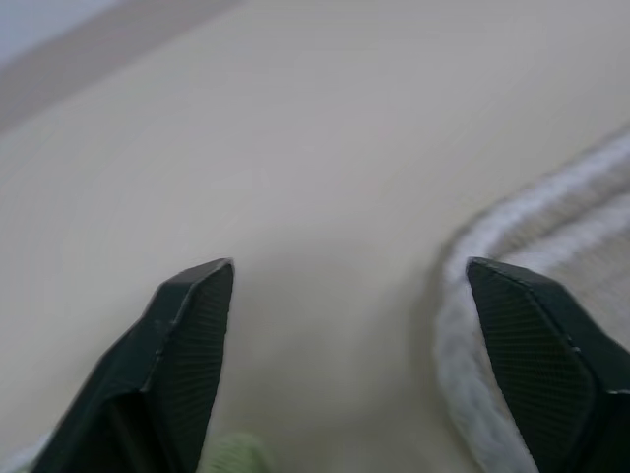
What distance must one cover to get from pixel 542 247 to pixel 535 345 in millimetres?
71

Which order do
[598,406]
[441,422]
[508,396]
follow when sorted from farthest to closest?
[441,422], [508,396], [598,406]

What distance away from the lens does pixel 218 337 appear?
8.6cm

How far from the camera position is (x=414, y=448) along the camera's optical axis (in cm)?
10.9

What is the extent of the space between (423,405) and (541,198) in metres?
0.08

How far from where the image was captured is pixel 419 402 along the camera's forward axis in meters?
0.12

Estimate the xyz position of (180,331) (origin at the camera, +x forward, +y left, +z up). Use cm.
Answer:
(6.6, 2.3, -1.6)

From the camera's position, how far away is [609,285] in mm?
119

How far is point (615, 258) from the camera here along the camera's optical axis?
0.12 m

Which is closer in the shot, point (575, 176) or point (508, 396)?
point (508, 396)

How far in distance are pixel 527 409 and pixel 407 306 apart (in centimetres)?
6.1

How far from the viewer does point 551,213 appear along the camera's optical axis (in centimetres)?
13.4

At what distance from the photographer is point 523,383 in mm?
75

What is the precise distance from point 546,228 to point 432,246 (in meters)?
0.04

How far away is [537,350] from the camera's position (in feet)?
0.23

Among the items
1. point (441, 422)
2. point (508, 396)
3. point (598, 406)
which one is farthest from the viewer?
point (441, 422)

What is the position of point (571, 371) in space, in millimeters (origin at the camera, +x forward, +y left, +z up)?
(61, -41, -21)

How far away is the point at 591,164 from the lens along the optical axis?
138 millimetres

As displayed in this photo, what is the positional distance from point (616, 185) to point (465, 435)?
0.326 feet

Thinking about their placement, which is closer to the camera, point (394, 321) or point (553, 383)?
point (553, 383)

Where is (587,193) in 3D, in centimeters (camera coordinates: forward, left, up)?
(13.4, -9.5, 1.6)

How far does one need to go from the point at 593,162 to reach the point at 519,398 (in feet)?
0.34
